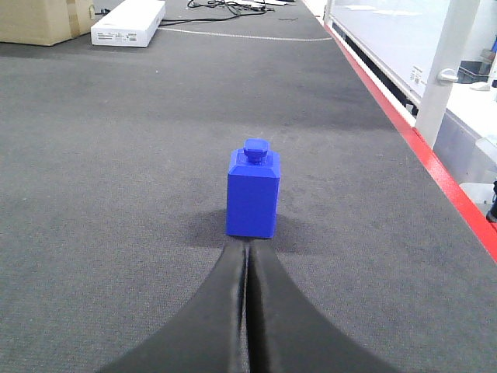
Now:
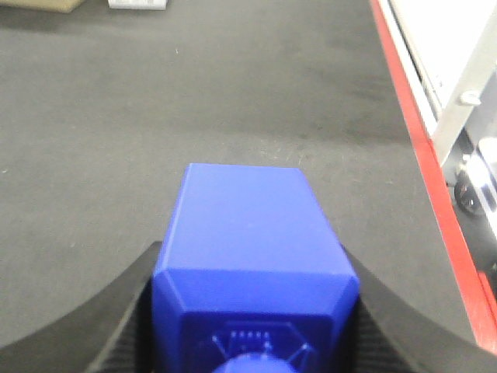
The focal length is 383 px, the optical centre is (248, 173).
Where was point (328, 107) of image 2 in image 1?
[309, 106]
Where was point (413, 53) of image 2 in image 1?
[385, 72]
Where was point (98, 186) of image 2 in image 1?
[64, 154]
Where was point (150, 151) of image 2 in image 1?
[125, 132]
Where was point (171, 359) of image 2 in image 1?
on the gripper
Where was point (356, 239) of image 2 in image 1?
[351, 195]
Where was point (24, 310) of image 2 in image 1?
out of view
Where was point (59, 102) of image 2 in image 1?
[31, 99]
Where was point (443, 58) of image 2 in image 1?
[415, 58]
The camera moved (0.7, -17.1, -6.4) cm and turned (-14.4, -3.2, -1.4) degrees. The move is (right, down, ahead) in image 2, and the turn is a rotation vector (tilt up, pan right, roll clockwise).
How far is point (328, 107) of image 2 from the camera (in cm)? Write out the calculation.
Same point in image 1: (309, 106)
Lens distortion: small
Corrected for the turn = (309, 106) rotated by (14.4, 3.2, 1.4) degrees = (340, 0)
Parallax in y = 0 - 107 = -107 px
Pixels from centre = 0 - 173 = -173 px
Depth = (focal length * move down - pixels from centre * move ahead) / parallax = (383 * (-17.1) - (-173) * (-6.4)) / (-107) = (-6549.3 - 1107.2) / (-107) = -7656.5 / (-107) = 71.6 cm
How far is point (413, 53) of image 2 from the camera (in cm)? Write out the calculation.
Same point in image 1: (385, 72)
Lens distortion: small
Corrected for the turn = (385, 72) rotated by (14.4, 3.2, 1.4) degrees = (430, -41)
Parallax in y = -41 - 53 = -94 px
Pixels from centre = -41 - 173 = -214 px
Depth = (focal length * move down - pixels from centre * move ahead) / parallax = (383 * (-17.1) - (-214) * (-6.4)) / (-94) = (-6549.3 - 1369.6) / (-94) = -7918.9 / (-94) = 84.2 cm
